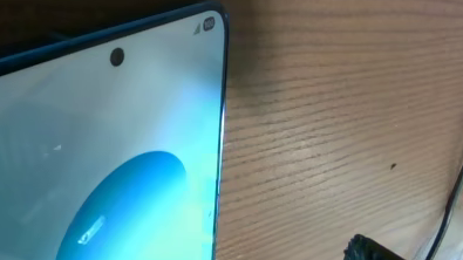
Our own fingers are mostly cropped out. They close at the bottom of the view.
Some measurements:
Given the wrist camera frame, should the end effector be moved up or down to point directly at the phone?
up

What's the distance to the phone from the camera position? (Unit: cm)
6.6 cm

